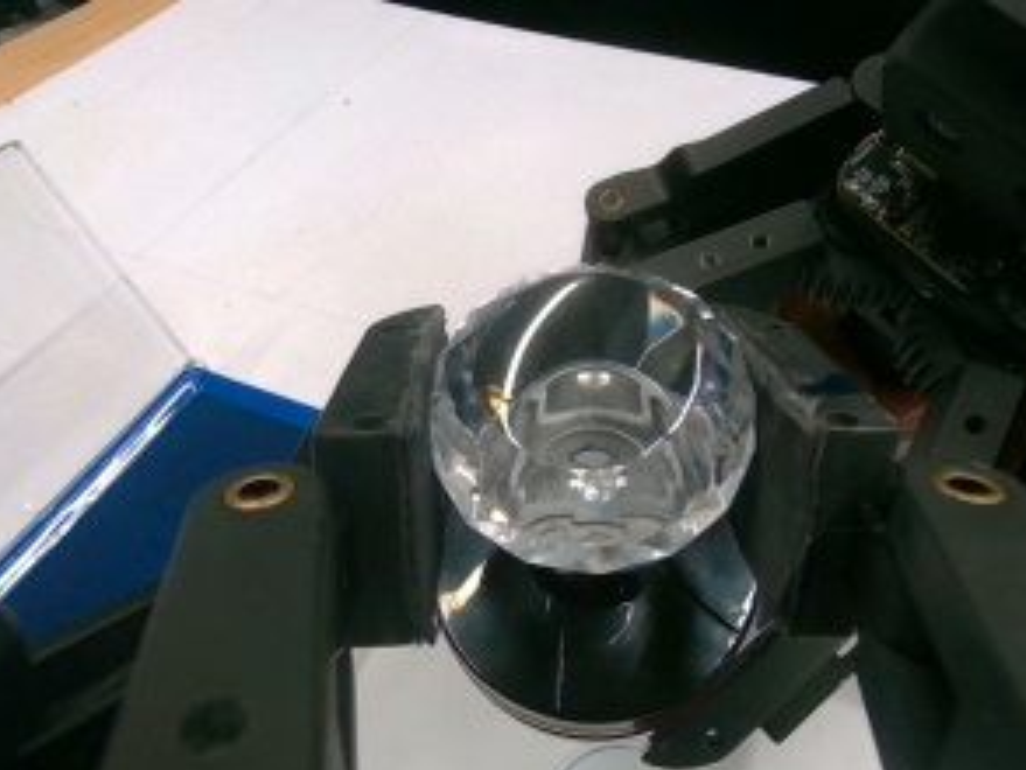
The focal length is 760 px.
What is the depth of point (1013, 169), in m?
0.110
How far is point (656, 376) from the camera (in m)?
0.084
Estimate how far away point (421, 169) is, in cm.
37.4
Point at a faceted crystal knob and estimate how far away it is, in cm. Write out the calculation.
Pixel: (590, 379)
Edge pixels: (432, 420), (751, 420)
Apparent size = 751 - 432 = 319 px
True size ~ 3.6 cm
Distance = focal length * true size / apparent size = 760 * 3.6 / 319 = 8.6 cm
